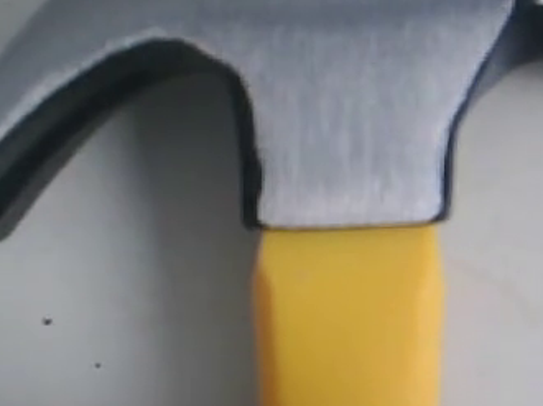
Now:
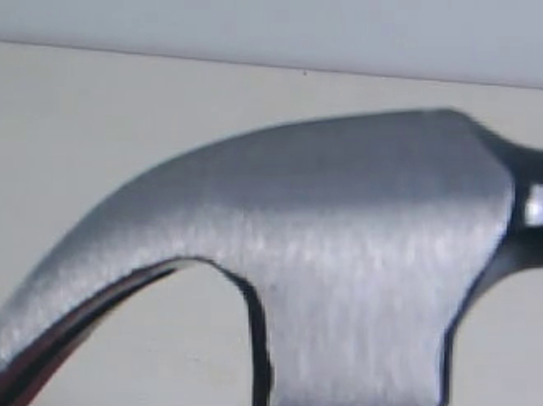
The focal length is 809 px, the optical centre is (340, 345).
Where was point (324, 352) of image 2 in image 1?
moved
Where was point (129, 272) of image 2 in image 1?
moved
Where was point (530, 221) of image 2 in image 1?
moved
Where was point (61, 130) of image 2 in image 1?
out of view
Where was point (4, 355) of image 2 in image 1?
moved
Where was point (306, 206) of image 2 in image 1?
moved
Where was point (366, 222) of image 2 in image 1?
moved
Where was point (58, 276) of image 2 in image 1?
moved
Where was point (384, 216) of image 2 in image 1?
moved
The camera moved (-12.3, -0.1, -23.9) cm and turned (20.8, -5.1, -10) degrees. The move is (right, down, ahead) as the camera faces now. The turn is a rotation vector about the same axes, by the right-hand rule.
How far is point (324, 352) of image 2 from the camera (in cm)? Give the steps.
Match in image 1: it moved, so can't triangulate
Estimated depth ≈ 9.4 cm
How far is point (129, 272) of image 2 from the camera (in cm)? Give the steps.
Match in image 1: it moved, so can't triangulate
Estimated depth ≈ 9.2 cm
